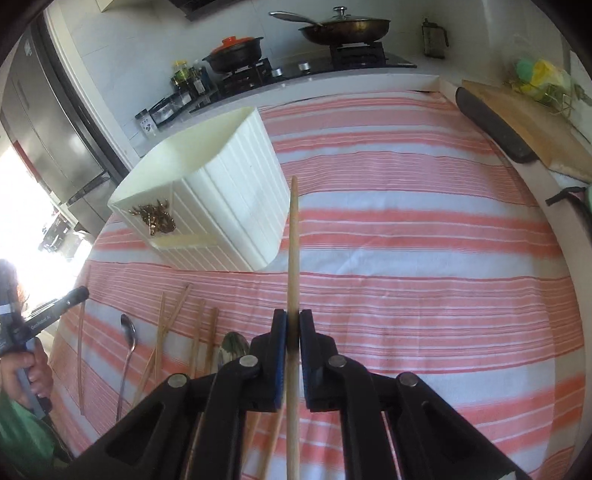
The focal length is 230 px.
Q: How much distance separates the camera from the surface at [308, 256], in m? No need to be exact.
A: 0.22 m
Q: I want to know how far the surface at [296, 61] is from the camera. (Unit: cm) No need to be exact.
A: 84 cm
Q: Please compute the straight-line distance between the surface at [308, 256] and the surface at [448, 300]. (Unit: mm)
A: 137 mm
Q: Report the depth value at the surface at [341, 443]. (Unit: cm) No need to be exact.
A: 11 cm
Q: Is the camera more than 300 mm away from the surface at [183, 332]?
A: no
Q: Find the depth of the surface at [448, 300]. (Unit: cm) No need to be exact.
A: 16 cm
